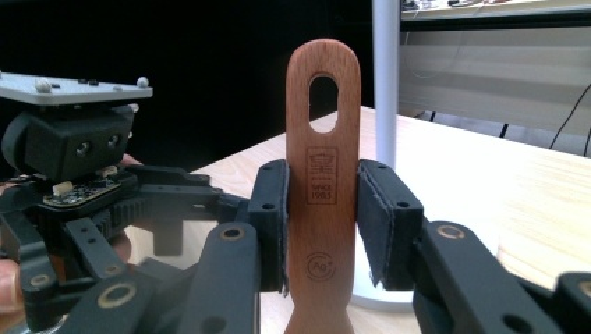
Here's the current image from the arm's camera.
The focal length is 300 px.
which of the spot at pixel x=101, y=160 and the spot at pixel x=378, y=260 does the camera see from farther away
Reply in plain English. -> I'd go with the spot at pixel x=101, y=160.
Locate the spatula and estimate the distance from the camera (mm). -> x=321, y=209, 93 mm
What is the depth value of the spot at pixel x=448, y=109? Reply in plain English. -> Somewhere near 1560 mm.
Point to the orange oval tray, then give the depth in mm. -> There isn't an orange oval tray in this view.
